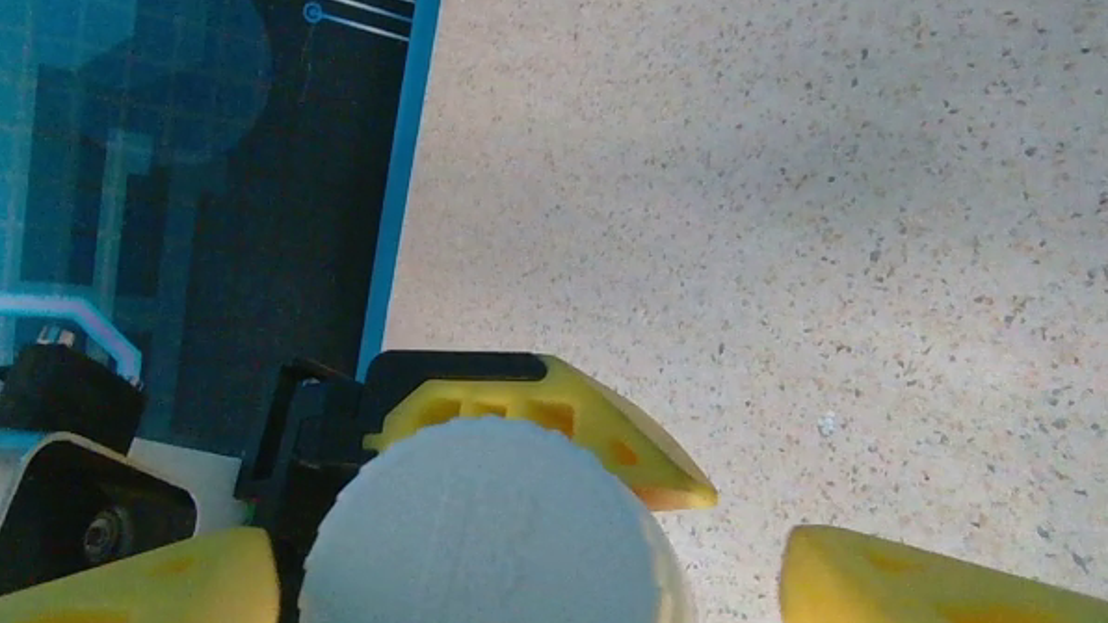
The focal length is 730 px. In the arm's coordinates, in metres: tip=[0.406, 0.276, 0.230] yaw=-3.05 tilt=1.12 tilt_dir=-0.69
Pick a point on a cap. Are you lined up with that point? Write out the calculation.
Cap: pixel (486, 575)
Going straight down, the gripper lands at: (526, 564)
Error right in the image ≈ 0.010 m, after correcting for the viewing angle (in raw pixels, the point is left of the landing spot)
Error up in the image ≈ 0.000 m
Image right, in the arm's axes = (cos(yaw), sin(yaw)) = (cos(-3.05), sin(-3.05)) = (-0.996, -0.091)
Image up, in the arm's axes = (-sin(yaw), cos(yaw)) = (0.091, -0.996)
Move = error right * image right + error up * image up = 0.010 * (-0.996, -0.091) + 0.000 * (0.091, -0.996) = (-0.010, -0.001) m
Goal = tip + move = (0.406, 0.276) + (-0.010, -0.001) = (0.396, 0.275) m
Length of the move = sqrt((-0.010)^2 + (-0.001)^2) = 0.010 m
Lined up (within 0.02 m)? 0.010 < 0.02, so yes
